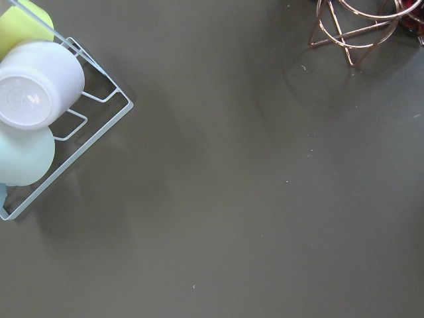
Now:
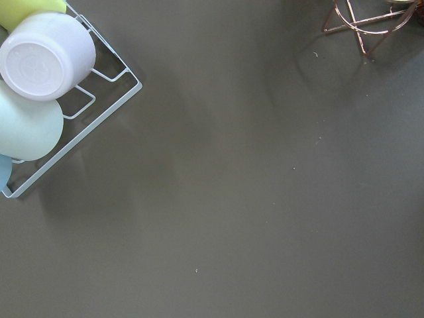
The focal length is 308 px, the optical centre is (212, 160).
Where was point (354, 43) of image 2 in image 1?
[341, 55]
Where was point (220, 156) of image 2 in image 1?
[212, 172]
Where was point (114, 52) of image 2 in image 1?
[104, 72]
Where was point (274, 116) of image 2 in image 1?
[265, 130]
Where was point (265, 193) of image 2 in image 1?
[259, 207]
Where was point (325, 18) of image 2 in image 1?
[311, 32]
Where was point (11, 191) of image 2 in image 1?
[8, 213]
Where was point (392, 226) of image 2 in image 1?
[386, 236]
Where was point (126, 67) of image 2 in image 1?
[116, 88]
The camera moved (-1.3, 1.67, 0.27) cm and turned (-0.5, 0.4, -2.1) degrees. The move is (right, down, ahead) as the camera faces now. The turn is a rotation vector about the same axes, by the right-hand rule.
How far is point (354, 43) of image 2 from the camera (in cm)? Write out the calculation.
Same point in image 1: (341, 55)
Lens distortion: small
Corrected for the turn = (341, 55) rotated by (0.5, -0.4, 2.1) degrees = (343, 57)
Parallax in y = 57 - 43 = 14 px
Pixels from centre = 57 - 160 = -103 px
Depth = (focal length · move down - pixels from centre · move ahead) / parallax = (308 · 1.67 - (-103) · 0.27) / 14 = (514.36 - (-27.81)) / 14 = 542.17 / 14 = 38.7 cm
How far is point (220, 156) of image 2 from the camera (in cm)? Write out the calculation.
Same point in image 1: (212, 172)
Lens distortion: small
Corrected for the turn = (212, 172) rotated by (0.5, -0.4, 2.1) degrees = (209, 169)
Parallax in y = 169 - 156 = 13 px
Pixels from centre = 169 - 160 = 9 px
Depth = (focal length · move down - pixels from centre · move ahead) / parallax = (308 · 1.67 - 9 · 0.27) / 13 = (514.36 - 2.43) / 13 = 511.93 / 13 = 39.4 cm
